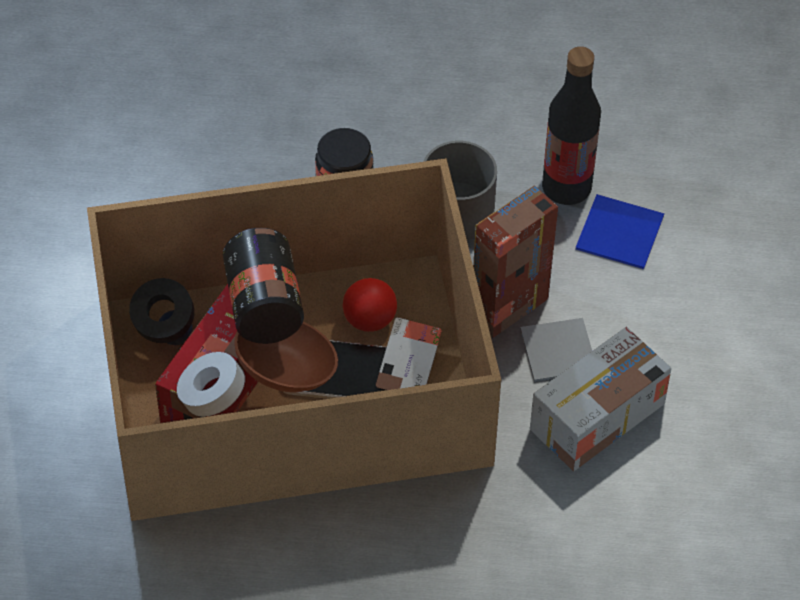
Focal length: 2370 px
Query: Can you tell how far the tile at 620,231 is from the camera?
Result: About 9.1 feet
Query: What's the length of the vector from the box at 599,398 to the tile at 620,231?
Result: About 1.0 feet
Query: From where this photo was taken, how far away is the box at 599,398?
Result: About 8.4 feet
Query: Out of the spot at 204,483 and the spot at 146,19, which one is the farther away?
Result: The spot at 146,19
